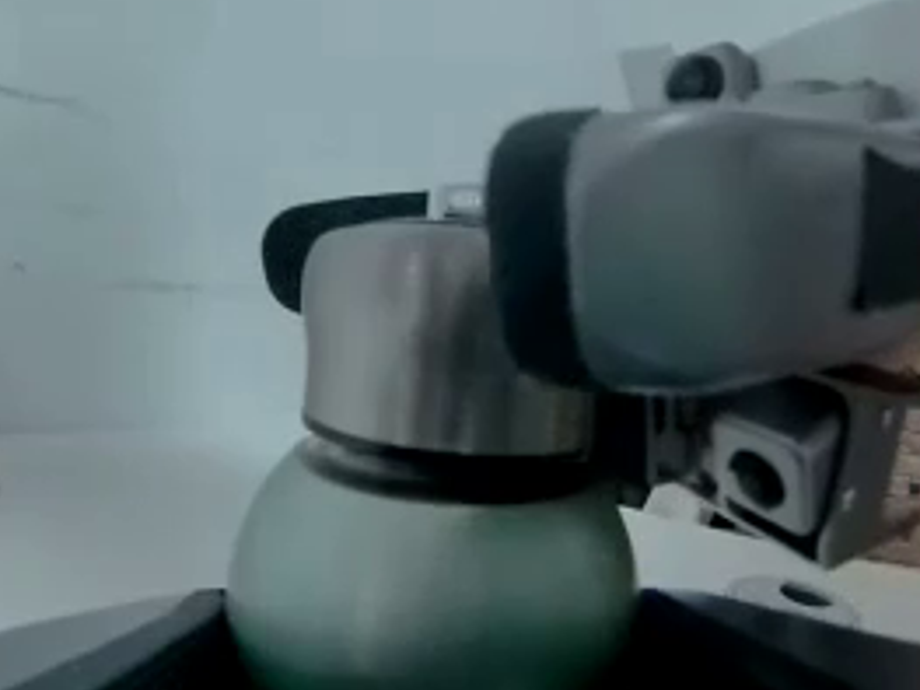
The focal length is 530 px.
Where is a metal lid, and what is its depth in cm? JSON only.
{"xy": [414, 366], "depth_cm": 8.5}
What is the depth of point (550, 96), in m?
1.02
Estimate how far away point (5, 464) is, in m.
0.31
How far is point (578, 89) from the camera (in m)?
1.12
